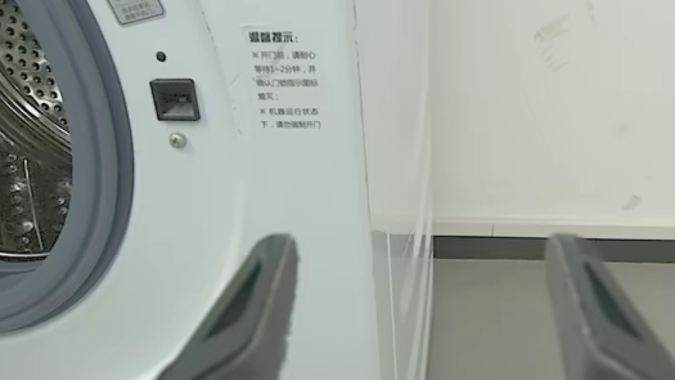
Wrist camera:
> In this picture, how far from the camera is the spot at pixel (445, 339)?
87.0 centimetres
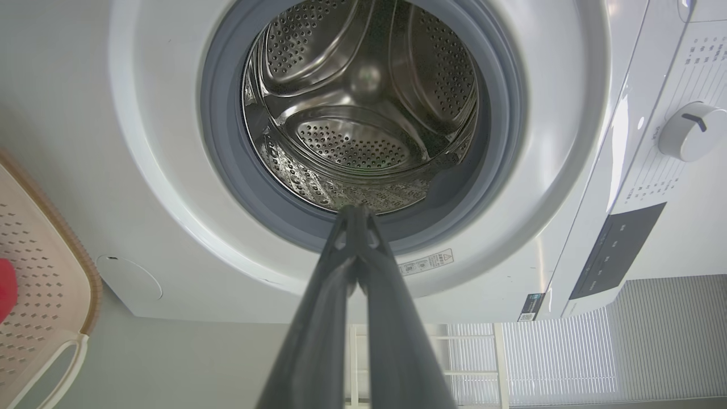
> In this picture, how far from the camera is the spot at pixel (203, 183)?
35.5 centimetres
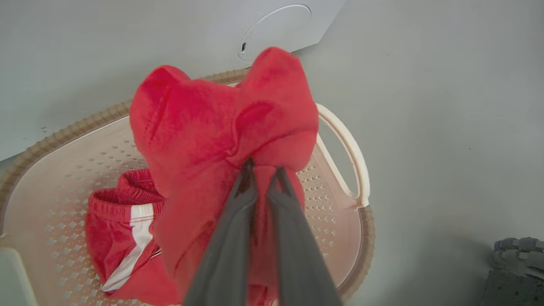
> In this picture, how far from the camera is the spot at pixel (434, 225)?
39.3 centimetres
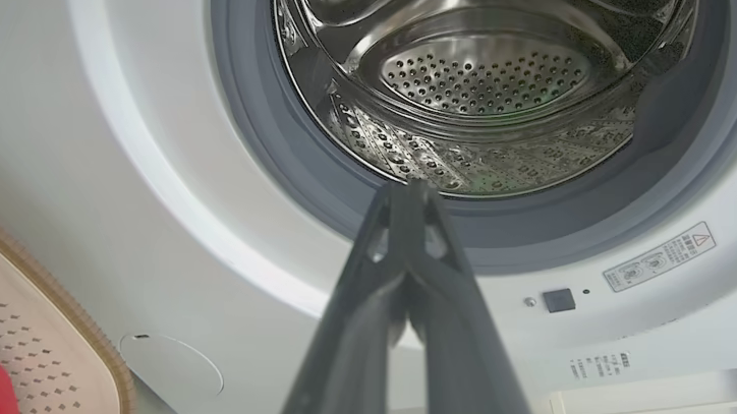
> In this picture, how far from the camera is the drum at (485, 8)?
64.5 centimetres
